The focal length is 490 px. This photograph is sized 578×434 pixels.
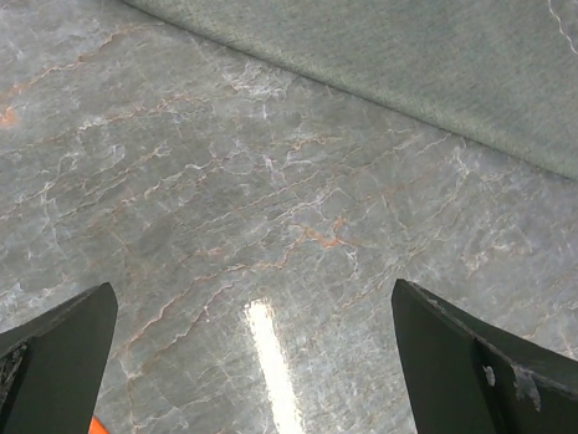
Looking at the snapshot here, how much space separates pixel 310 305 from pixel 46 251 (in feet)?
0.650

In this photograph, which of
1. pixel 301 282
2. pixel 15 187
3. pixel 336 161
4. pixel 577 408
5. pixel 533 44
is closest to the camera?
pixel 577 408

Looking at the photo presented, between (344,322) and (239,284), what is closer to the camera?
(239,284)

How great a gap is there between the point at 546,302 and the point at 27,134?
469 mm

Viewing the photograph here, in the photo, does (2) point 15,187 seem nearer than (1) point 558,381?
No

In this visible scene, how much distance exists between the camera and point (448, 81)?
1.524ft

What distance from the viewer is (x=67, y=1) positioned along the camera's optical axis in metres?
0.350

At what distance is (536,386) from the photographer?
75 mm

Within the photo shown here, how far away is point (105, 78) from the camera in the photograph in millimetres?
352

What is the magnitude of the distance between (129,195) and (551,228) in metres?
0.397

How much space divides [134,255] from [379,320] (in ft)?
0.668

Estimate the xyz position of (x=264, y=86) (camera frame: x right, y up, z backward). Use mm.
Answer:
(-21, 105, -397)

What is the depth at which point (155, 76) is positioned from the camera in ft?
1.201

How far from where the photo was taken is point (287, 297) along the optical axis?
379mm

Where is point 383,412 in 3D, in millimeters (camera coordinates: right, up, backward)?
(76, -159, -394)

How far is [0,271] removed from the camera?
309mm

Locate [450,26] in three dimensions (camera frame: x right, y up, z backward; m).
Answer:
(0.153, 0.180, -0.475)

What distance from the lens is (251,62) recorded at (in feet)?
1.303

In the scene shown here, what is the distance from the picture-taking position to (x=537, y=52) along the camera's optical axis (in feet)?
1.687

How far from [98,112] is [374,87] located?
23.2 centimetres

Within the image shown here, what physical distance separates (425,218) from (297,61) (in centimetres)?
17.4

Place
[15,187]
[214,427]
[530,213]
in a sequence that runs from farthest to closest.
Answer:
[530,213]
[214,427]
[15,187]

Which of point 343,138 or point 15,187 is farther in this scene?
point 343,138
